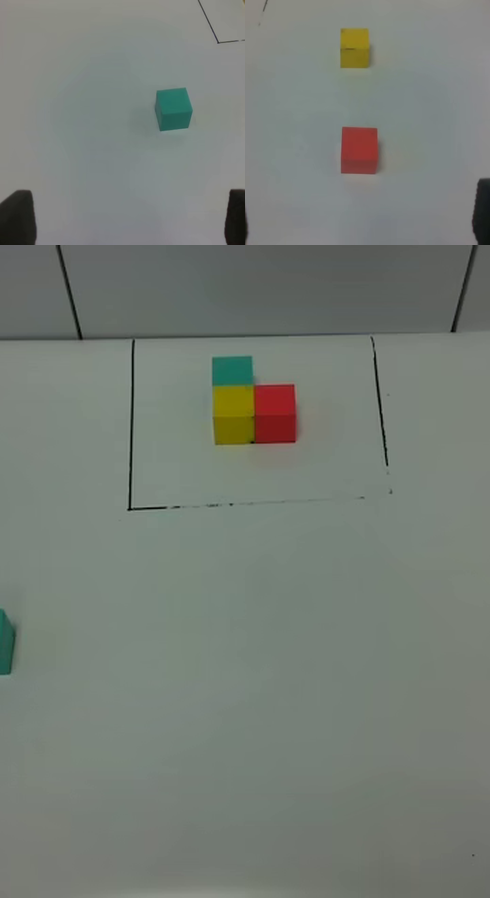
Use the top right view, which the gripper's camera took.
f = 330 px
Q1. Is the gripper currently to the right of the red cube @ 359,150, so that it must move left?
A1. no

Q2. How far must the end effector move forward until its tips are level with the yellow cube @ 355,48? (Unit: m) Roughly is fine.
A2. 0.35

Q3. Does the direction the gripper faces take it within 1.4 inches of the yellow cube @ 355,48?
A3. yes

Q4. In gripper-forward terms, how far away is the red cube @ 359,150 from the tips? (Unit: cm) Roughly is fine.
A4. 21

